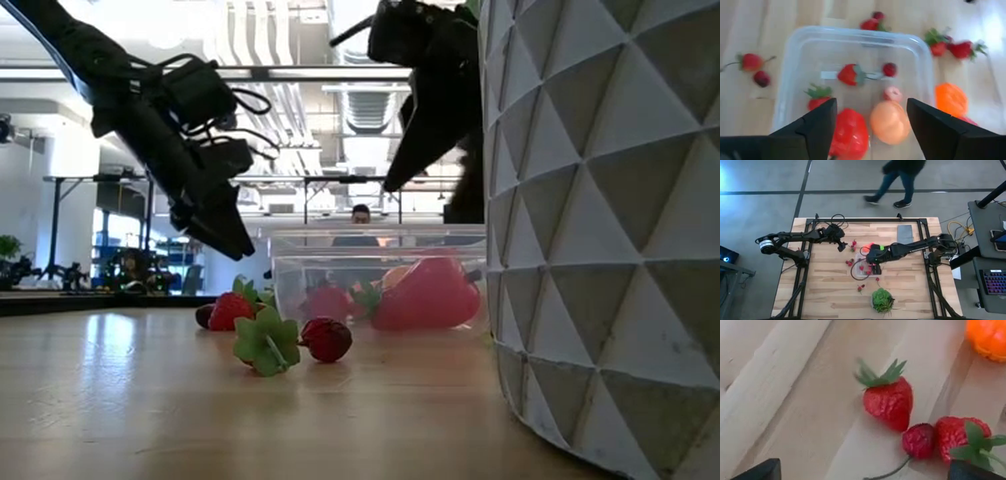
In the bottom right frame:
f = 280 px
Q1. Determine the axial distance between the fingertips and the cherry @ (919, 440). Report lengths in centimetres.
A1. 6.1 centimetres

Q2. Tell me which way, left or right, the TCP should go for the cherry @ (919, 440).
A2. right

